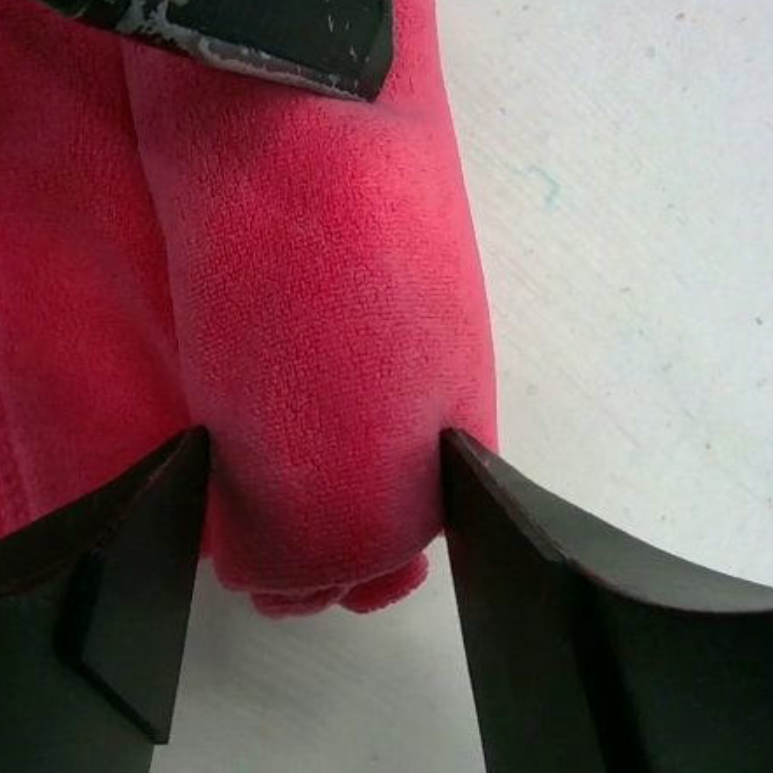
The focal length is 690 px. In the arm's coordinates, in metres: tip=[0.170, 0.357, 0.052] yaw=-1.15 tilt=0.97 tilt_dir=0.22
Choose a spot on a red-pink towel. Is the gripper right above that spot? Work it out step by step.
Red-pink towel: pixel (149, 243)
Spot straight below the gripper: (322, 446)
Error right in the image: about -0.037 m
Error up in the image: about 0.045 m
Image right, in the arm's axes = (cos(yaw), sin(yaw)) = (cos(-1.15), sin(-1.15)) = (0.408, -0.913)
Image up, in the arm's axes = (-sin(yaw), cos(yaw)) = (0.913, 0.408)
Move = error right * image right + error up * image up = -0.037 * (0.408, -0.913) + 0.045 * (0.913, 0.408) = (0.026, 0.052) m
New position = tip + move = (0.170, 0.357) + (0.026, 0.052) = (0.196, 0.409) m
Length of the move = sqrt(0.026^2 + 0.052^2) = 0.058 m
Lined up (within 0.02 m)? 0.058 >= 0.02, so no
